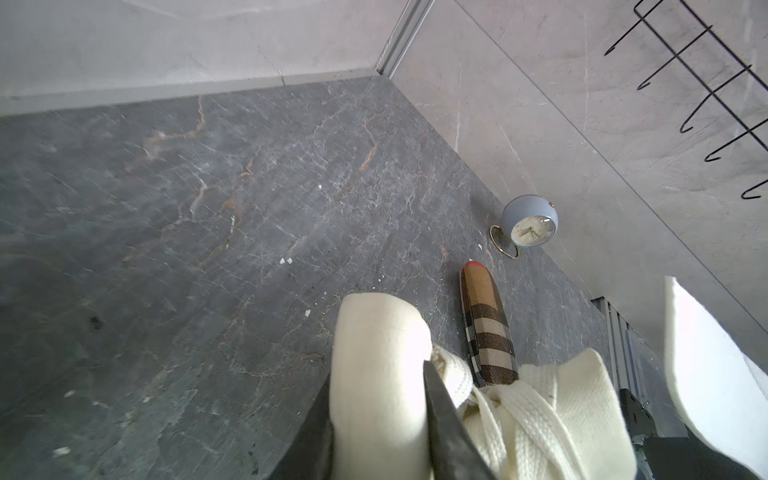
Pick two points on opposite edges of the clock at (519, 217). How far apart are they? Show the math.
True size: about 9.1 cm
Edge pixels: (510, 201), (535, 246)
Size in pixels = sqrt((535 - 510)^2 + (246 - 201)^2) = 51 px
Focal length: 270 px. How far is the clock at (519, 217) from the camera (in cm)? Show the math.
Distance from the camera = focal length * true size / size in pixels = 270 * 9.1 / 51 = 48.2 cm
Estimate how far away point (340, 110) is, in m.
0.451
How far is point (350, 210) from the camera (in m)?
0.345
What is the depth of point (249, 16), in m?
0.333
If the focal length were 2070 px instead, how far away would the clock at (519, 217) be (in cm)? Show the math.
Distance from the camera = focal length * true size / size in pixels = 2070 * 9.1 / 51 = 369.4 cm
